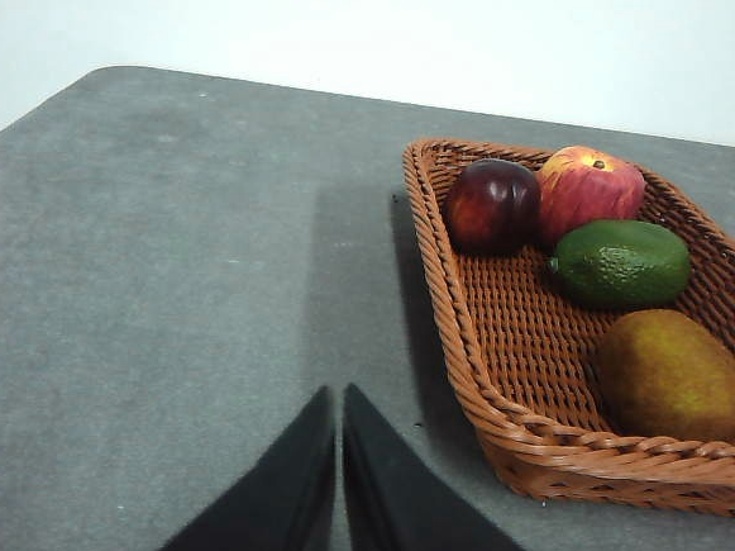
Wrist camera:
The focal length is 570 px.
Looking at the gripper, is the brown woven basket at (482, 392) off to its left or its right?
Right.
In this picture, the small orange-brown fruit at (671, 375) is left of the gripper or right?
Right.
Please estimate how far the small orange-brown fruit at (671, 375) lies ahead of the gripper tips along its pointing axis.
11.1 centimetres.
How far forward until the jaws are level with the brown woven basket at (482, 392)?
7.6 centimetres.
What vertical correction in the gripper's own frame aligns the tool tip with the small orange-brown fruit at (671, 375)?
Down: 6.1 centimetres.
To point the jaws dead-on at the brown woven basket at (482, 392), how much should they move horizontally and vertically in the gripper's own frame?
Right: 5.1 centimetres and down: 4.6 centimetres.
